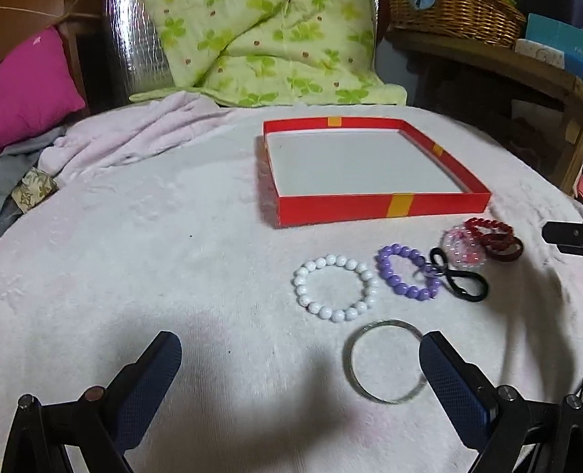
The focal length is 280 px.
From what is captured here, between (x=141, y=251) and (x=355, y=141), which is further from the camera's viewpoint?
(x=355, y=141)

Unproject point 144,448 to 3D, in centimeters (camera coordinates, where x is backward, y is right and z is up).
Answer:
(-12.4, -9.7, -13.5)

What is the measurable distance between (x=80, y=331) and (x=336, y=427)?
22.4cm

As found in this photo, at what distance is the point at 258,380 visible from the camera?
0.545ft

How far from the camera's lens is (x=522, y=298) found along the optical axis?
0.194 meters

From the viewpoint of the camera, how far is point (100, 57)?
27.09 inches

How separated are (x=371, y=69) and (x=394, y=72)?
0.628ft

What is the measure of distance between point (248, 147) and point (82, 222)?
284mm

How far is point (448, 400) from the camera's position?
7.2 centimetres

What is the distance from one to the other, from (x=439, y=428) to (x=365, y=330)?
0.091 metres

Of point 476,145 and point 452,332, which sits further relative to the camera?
point 476,145

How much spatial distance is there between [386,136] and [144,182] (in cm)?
41.0

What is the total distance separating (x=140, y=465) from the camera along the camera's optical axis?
0.114 metres

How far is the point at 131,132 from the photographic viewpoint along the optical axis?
49.0cm

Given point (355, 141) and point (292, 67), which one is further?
point (292, 67)

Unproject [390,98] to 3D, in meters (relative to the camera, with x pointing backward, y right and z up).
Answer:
(-0.700, 0.279, 0.402)

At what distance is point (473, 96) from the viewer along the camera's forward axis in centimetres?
83.2

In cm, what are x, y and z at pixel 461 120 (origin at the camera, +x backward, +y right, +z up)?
(-90.0, 67.1, 47.5)

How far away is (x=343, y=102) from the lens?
678 mm

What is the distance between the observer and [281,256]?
9.87 inches

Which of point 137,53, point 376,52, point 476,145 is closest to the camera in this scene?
point 476,145

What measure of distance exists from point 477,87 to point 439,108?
218 millimetres

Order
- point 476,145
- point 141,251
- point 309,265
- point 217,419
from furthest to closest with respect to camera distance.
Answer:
point 476,145, point 141,251, point 309,265, point 217,419
